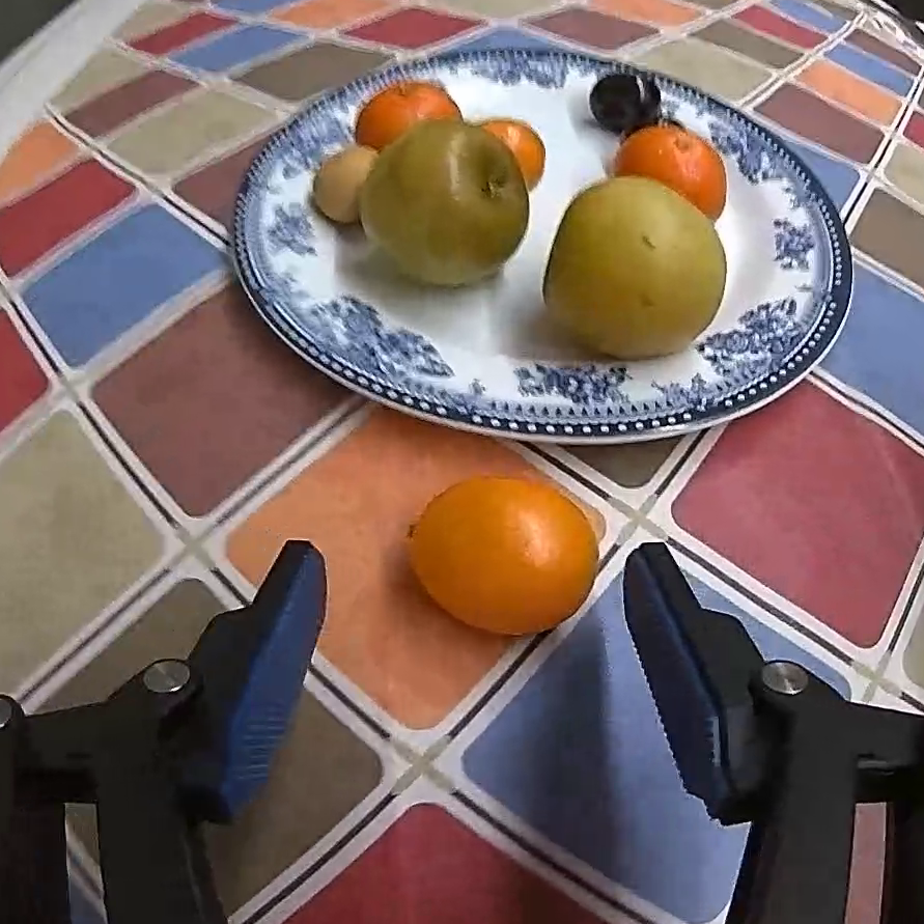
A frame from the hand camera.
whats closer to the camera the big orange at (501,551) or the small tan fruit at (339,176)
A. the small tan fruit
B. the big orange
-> B. the big orange
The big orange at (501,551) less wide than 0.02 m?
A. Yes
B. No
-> B. No
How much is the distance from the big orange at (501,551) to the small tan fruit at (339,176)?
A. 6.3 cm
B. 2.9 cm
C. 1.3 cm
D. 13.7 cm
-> D. 13.7 cm
